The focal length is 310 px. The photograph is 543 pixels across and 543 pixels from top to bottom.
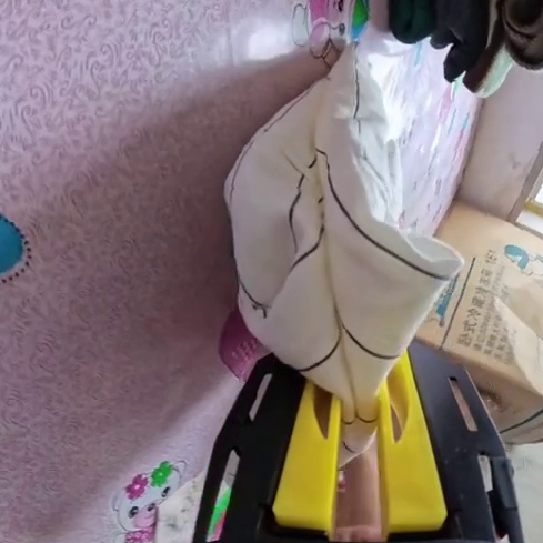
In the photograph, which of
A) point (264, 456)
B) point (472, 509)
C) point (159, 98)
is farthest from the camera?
point (159, 98)

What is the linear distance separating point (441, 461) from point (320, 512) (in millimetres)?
32

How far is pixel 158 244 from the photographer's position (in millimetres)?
194

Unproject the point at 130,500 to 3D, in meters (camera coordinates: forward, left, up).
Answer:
(0.225, 0.143, -0.194)

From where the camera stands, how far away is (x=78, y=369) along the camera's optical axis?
6.54 inches

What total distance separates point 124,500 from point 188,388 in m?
0.12

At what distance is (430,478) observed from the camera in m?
0.05

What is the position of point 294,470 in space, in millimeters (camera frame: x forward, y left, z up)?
(64, -4, -47)

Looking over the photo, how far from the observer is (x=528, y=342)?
3.244 ft

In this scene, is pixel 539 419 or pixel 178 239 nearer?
pixel 178 239

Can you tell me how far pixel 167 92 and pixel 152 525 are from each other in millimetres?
377

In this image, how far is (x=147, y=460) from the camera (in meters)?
0.24

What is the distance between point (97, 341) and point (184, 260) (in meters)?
0.08

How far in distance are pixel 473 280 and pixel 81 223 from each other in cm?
143.8

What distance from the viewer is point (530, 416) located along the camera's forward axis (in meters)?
0.89

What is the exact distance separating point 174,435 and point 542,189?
7.513 ft

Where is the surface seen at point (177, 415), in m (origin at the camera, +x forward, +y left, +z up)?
(0.260, 0.091, -0.124)

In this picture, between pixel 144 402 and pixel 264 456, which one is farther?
pixel 144 402

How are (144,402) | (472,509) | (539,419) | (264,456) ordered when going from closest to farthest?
(472,509)
(264,456)
(144,402)
(539,419)

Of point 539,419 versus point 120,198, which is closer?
point 120,198

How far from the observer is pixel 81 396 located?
17.1 cm

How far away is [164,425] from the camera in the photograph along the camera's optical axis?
0.815ft

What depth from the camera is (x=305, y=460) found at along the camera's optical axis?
6.7 centimetres
